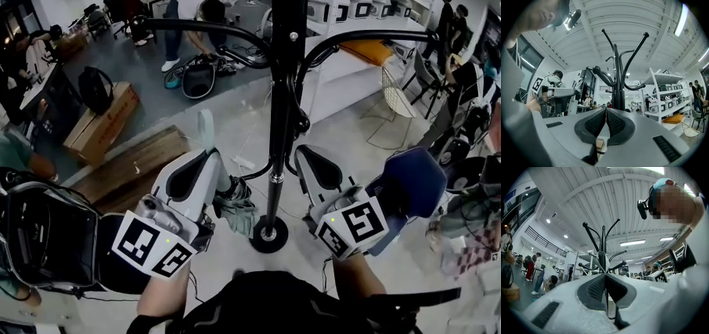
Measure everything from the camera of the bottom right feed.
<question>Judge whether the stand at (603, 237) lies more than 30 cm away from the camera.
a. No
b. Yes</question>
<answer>b</answer>
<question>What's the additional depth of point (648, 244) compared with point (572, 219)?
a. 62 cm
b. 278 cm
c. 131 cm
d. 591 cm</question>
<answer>c</answer>
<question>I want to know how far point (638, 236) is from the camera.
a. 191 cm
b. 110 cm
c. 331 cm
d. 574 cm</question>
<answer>a</answer>
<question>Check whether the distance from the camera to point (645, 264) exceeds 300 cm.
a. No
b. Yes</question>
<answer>b</answer>
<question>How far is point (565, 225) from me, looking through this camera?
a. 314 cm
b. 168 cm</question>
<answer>b</answer>
